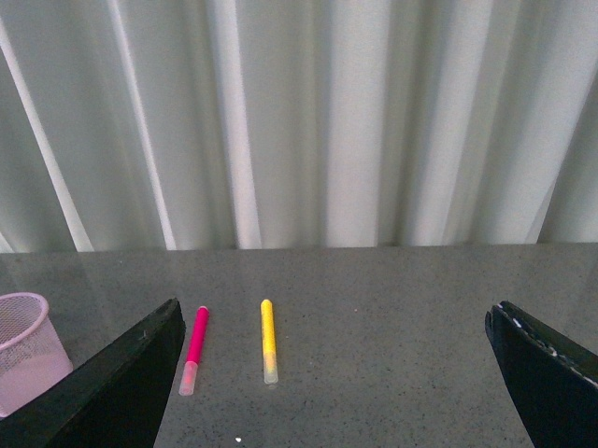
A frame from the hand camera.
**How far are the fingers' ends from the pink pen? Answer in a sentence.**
The straight-line distance between the gripper tips and the pink pen is 39.0 centimeters.

